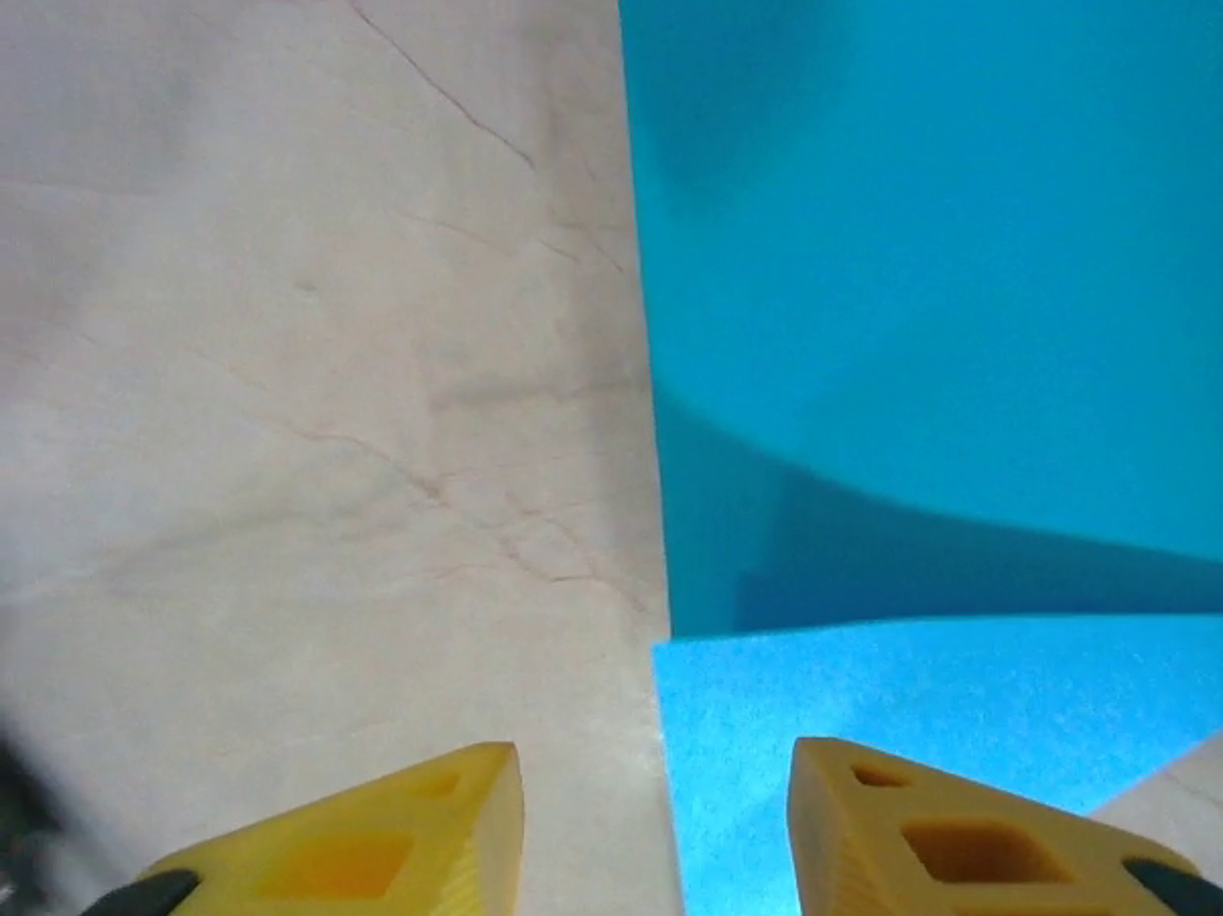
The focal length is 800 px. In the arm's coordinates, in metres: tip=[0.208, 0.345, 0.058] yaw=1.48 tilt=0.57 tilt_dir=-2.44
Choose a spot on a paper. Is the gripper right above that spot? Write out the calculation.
Paper: at (1053, 709)
Where the gripper would land: (766, 673)
Error right in the image ~ 0.043 m
Error up in the image ~ 0.000 m
Image right, in the arm's axes = (cos(yaw), sin(yaw)) = (cos(1.48), sin(1.48)) = (0.091, 0.996)
Image up, in the arm's axes = (-sin(yaw), cos(yaw)) = (-0.996, 0.091)
Move = error right * image right + error up * image up = 0.043 * (0.091, 0.996) + 0.000 * (-0.996, 0.091) = (0.004, 0.043) m
Target = tip + move = (0.208, 0.345) + (0.004, 0.043) = (0.212, 0.388) m
Length of the move = sqrt(0.004**2 + 0.043**2) = 0.043 m
Lined up (within 0.02 m)? 0.043 >= 0.02, so no
